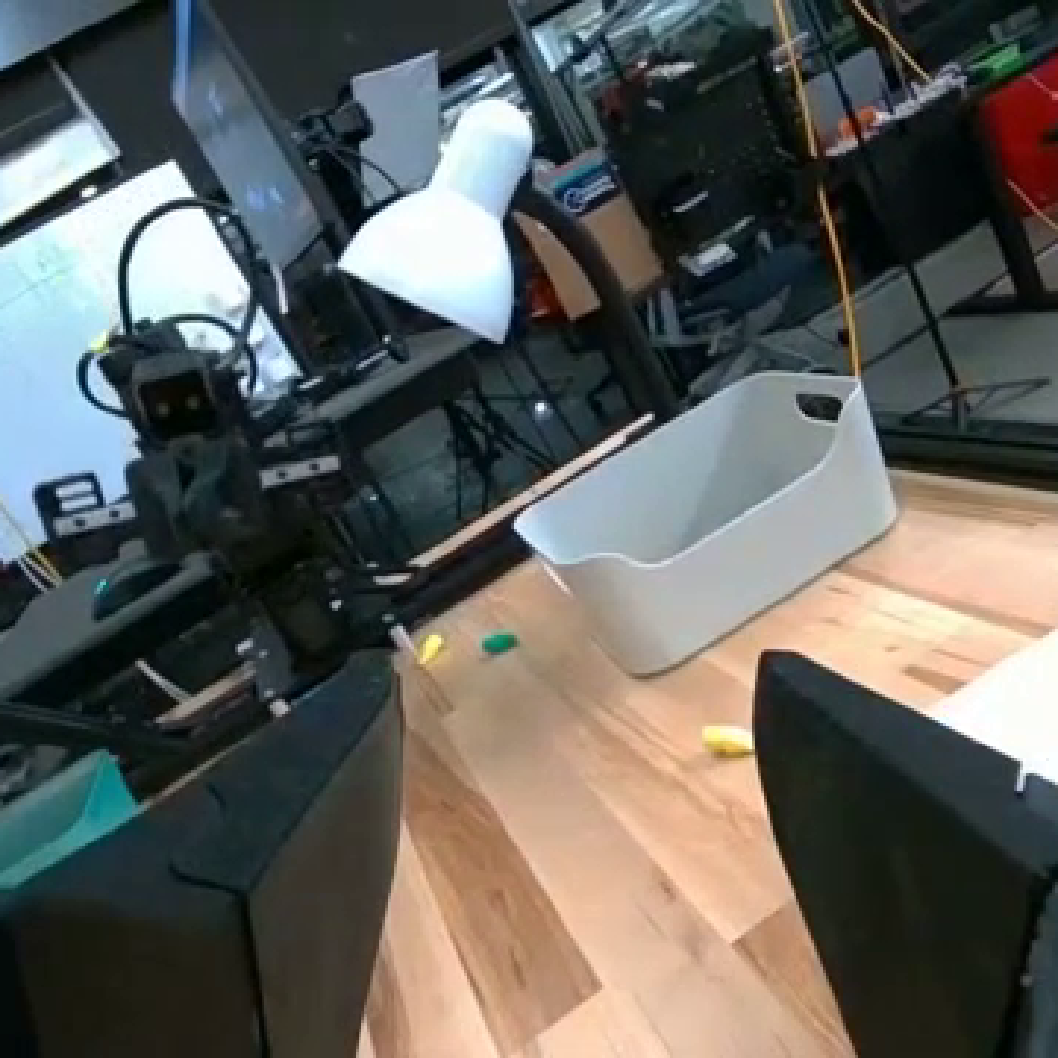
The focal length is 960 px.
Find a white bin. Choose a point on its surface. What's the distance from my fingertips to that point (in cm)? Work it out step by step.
Where the fingertips would meet: pixel (595, 690), depth ≈ 10.9 cm
White bin: pixel (724, 548), depth ≈ 49.5 cm
Ahead = object depth - fingertip depth = 49.5 - 10.9 = 38.6 cm
Right of the fingertips ≈ 10.4 cm
Down from the fingertips ≈ -0.8 cm
Distance = √(ahead² + right² + down²) = √(38.6² + 10.4² + (-0.8)²) = 40.0 cm
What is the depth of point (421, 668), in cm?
68.0
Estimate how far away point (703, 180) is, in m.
2.297
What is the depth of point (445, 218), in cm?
64.7
